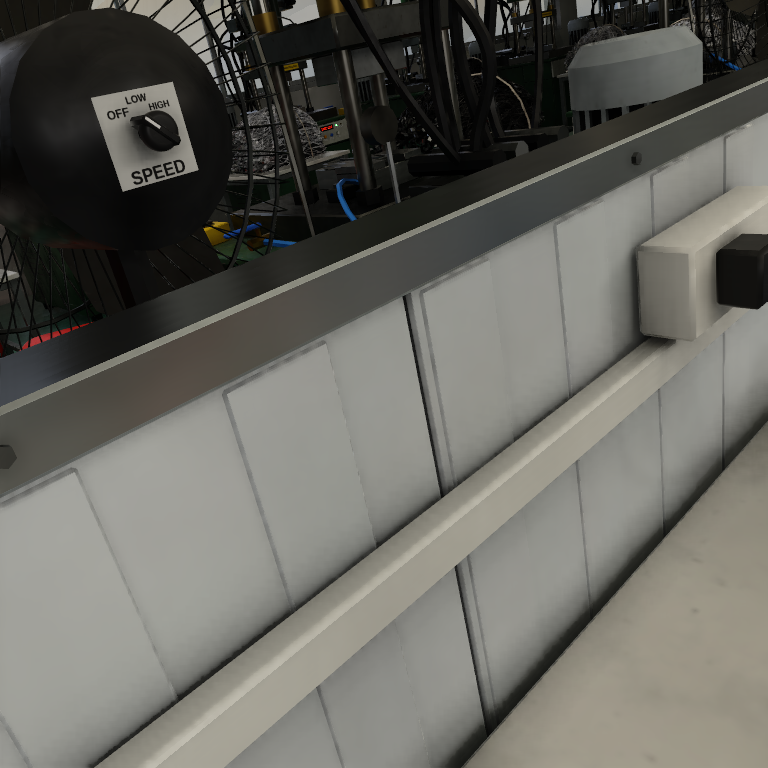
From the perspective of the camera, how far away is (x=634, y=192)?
469mm

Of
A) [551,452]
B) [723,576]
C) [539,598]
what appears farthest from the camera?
[723,576]

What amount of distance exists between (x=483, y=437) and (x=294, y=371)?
14.2 cm

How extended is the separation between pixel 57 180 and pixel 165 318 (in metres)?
0.229

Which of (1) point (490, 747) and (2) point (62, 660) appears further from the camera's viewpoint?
(1) point (490, 747)

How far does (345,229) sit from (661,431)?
33.0cm

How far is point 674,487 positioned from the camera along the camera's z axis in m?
0.597

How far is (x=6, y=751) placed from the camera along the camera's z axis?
0.812ft

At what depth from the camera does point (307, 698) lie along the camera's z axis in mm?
345

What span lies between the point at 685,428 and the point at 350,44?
3.643 ft

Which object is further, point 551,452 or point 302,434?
point 551,452

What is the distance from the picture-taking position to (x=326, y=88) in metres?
7.132

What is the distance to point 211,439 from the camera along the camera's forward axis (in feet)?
0.924

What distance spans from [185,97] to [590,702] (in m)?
0.475

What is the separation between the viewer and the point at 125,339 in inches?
10.43

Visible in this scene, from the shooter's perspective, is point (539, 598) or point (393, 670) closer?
point (393, 670)

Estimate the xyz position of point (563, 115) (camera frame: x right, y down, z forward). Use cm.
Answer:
(172.9, -258.6, 686.4)

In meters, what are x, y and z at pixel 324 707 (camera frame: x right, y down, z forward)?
(-0.029, 0.160, 0.353)

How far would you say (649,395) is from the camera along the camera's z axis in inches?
19.16

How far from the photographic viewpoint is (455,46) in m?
1.318

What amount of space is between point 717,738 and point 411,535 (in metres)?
0.225

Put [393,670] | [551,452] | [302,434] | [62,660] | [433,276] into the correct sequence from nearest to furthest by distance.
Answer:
[62,660], [302,434], [433,276], [393,670], [551,452]

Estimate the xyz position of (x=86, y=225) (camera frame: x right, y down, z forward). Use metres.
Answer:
(-0.196, -0.104, 0.469)
